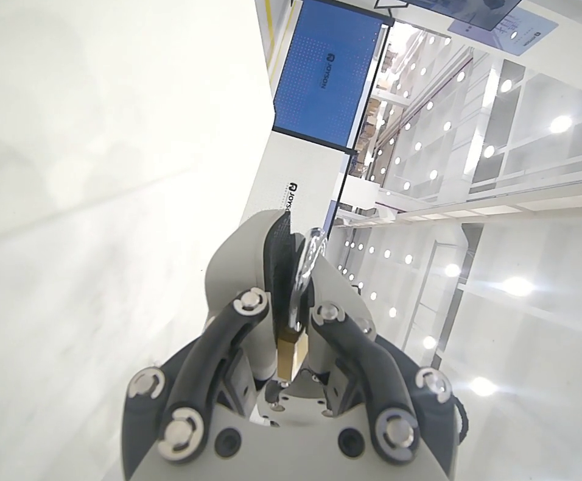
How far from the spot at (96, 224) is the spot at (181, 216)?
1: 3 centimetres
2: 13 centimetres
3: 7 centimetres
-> 2
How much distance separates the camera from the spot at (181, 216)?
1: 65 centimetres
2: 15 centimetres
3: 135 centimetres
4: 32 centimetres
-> 4
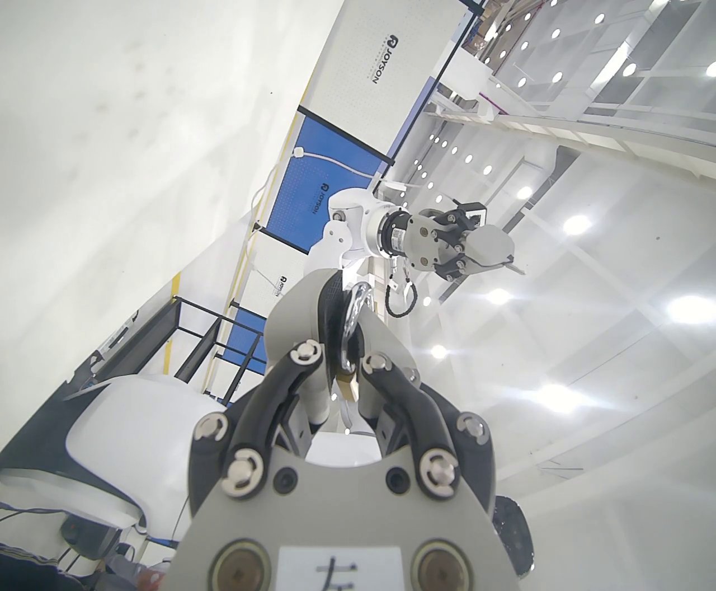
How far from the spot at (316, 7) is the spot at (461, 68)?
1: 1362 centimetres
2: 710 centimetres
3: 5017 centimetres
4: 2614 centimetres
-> 2
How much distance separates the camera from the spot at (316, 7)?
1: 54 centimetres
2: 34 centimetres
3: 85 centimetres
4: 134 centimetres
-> 2
